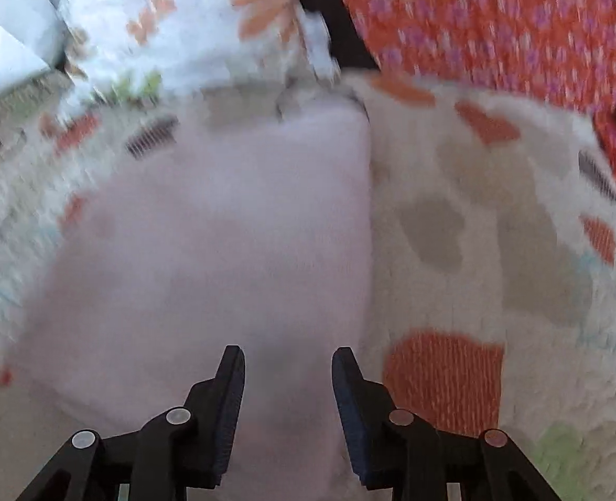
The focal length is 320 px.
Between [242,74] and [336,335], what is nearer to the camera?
[336,335]

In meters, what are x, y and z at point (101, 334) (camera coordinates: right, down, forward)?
(-0.126, 0.050, 0.163)

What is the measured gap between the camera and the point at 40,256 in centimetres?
23.9

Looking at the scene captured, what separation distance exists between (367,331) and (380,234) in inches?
3.04

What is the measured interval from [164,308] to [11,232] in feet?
0.940

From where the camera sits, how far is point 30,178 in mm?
312

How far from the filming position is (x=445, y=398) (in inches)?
6.51

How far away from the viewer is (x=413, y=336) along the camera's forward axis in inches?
7.50

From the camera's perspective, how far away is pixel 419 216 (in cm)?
24.5

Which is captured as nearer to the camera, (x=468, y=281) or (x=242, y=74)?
(x=468, y=281)

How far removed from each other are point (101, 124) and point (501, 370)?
1.710 feet

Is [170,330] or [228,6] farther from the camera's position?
[228,6]

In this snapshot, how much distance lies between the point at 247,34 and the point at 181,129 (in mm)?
147

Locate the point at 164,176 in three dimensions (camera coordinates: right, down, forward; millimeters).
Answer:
(-109, -59, 226)

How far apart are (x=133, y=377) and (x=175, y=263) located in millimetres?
72

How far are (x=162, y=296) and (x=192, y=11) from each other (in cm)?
35.8

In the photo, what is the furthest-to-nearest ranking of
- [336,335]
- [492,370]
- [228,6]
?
[228,6] > [492,370] > [336,335]

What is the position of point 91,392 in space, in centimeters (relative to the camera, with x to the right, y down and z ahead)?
(-12.8, 8.3, 14.6)

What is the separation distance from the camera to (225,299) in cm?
16.8

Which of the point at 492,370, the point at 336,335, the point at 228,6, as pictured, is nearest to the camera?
the point at 336,335

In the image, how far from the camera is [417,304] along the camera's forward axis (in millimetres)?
204

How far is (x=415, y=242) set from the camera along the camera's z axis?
23.2 centimetres

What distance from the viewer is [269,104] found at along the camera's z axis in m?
0.344
